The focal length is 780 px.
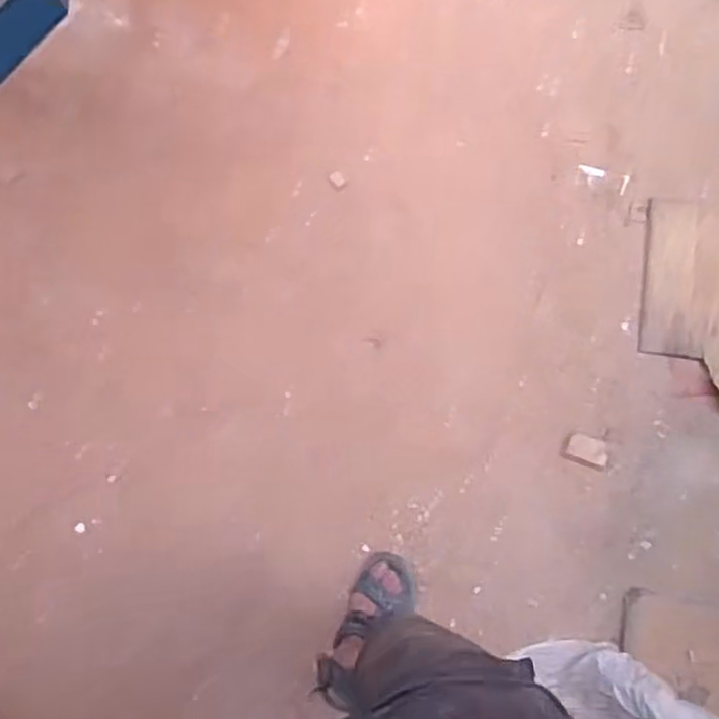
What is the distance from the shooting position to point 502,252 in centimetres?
154.9

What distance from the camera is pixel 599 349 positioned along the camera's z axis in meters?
1.504

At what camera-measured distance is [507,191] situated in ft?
5.164

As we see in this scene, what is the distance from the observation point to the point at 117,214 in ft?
4.978

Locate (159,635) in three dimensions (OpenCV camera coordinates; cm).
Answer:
(-35.2, 49.5, 139.9)

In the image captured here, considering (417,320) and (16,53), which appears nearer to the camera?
(16,53)

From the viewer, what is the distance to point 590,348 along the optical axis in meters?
1.505

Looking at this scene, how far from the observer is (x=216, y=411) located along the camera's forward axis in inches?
58.60

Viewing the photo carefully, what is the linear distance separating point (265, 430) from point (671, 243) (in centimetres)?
87.5

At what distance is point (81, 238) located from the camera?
4.977 feet

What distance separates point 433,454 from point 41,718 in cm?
81.6

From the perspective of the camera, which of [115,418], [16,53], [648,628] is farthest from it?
[115,418]

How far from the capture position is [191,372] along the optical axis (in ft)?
4.907

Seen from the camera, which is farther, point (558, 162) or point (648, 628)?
point (558, 162)

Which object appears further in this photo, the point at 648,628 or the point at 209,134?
the point at 209,134

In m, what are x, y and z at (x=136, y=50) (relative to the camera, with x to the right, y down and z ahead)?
(-0.407, -0.568, 1.559)

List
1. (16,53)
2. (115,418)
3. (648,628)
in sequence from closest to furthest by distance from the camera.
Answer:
(16,53) < (648,628) < (115,418)

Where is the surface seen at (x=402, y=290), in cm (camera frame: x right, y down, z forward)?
(8.7, -12.8, 152.3)

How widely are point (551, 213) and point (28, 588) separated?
1.206 metres

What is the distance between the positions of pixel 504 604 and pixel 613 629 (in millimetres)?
200

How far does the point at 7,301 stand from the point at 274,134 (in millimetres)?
578

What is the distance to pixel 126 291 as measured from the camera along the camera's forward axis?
150.3 cm

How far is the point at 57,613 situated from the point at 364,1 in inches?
51.86
